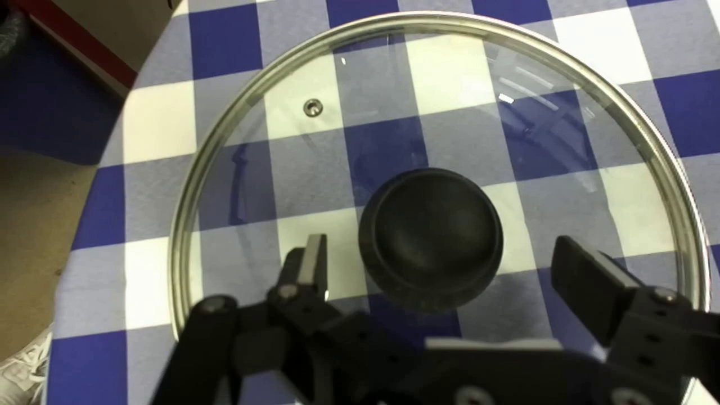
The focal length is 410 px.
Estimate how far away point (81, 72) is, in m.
0.825
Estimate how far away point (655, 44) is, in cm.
21.5
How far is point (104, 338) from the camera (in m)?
0.205
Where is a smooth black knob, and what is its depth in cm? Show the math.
Pixel: (432, 233)
Edges: (359, 247), (502, 231)
Size in pixels = √((502 - 359)² + (247 - 231)²) = 144 px
Actual size ≈ 5.4 cm
Distance from the camera = focal length · actual size / size in pixels = 410 · 5.4 / 144 = 15.4 cm
